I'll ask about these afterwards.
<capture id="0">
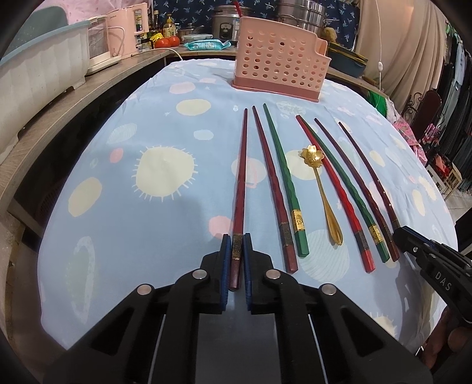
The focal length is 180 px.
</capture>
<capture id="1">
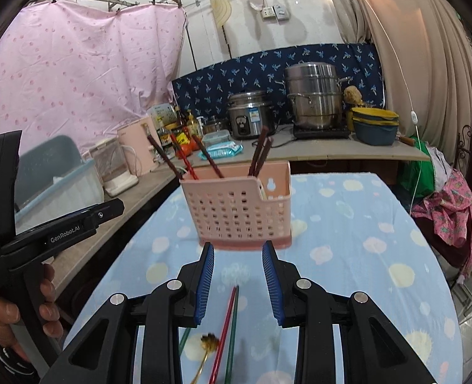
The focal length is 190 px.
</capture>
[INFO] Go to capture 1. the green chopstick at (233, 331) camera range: 21.4 cm.
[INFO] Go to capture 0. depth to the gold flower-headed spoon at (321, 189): 16.8 cm.
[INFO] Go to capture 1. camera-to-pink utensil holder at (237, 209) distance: 32.0 cm.
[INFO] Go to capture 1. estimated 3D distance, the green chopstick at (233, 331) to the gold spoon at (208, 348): 4.4 cm.
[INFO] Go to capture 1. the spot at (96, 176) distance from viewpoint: 50.3 cm.
